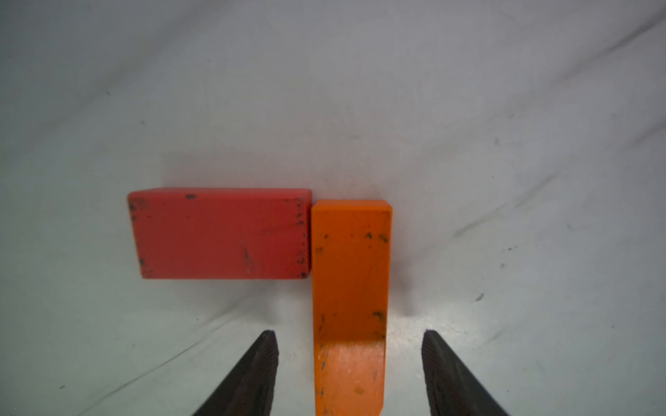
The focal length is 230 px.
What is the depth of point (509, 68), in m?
0.08
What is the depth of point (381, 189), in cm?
9.0
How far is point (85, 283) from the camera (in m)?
0.10
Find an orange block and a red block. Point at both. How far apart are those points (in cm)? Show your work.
Orange block: at (351, 274), depth ≈ 8.1 cm
Red block: at (219, 234), depth ≈ 7.9 cm
Offset in the image plane ≈ 4.7 cm
Depth offset = 8.1 − 7.9 = 0.2 cm
Straight-line distance = √(offset in the image plane² + depth offset²) = √(4.7² + 0.2²) = 4.7 cm
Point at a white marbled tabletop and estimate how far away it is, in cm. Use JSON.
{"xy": [505, 107], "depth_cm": 8.4}
